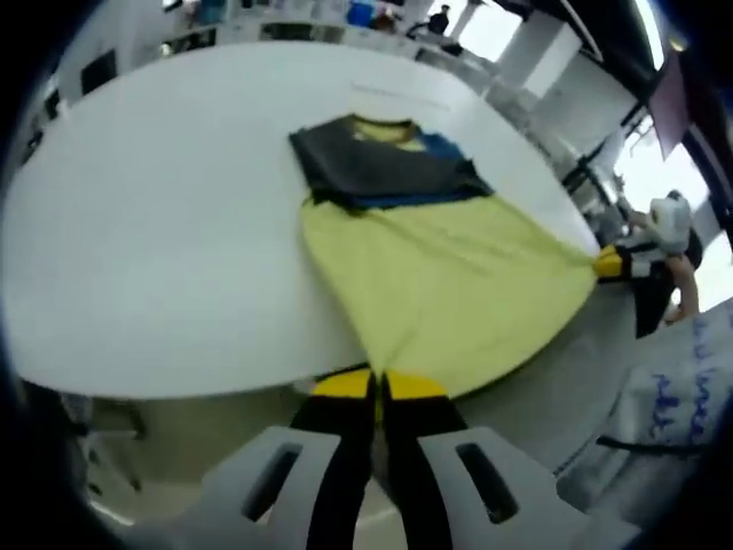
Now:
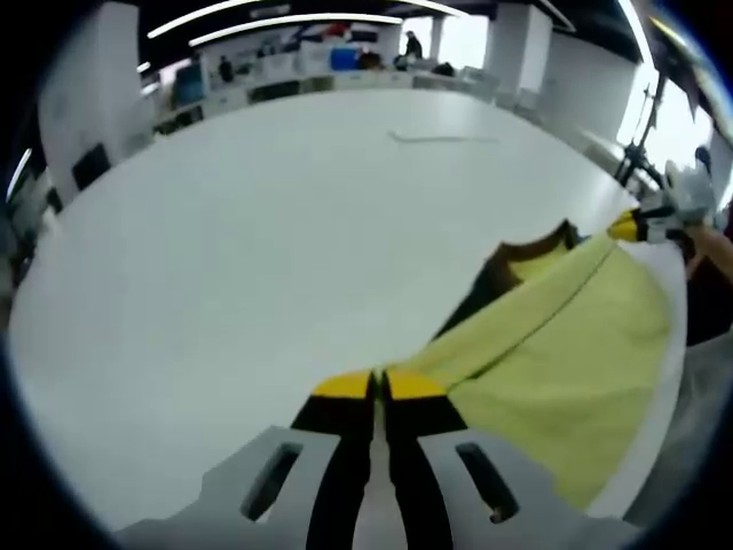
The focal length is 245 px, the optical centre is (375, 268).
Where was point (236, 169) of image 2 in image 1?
[248, 84]
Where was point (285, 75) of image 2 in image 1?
[303, 16]
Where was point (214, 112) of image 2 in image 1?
[226, 39]
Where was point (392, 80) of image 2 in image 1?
[397, 46]
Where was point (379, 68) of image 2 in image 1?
[390, 31]
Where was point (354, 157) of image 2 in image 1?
[321, 92]
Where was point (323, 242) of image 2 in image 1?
[287, 123]
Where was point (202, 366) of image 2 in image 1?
[214, 155]
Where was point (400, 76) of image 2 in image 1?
[407, 43]
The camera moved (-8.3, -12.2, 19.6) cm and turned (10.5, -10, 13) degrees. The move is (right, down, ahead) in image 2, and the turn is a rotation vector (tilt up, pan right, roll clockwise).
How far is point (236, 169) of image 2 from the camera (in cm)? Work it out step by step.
Same point in image 1: (248, 84)
Lens distortion: too large to triangulate
Estimated depth ≈ 29.7 cm
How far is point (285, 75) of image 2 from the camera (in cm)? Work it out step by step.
Same point in image 1: (303, 16)
Lens distortion: too large to triangulate
Estimated depth ≈ 148.8 cm
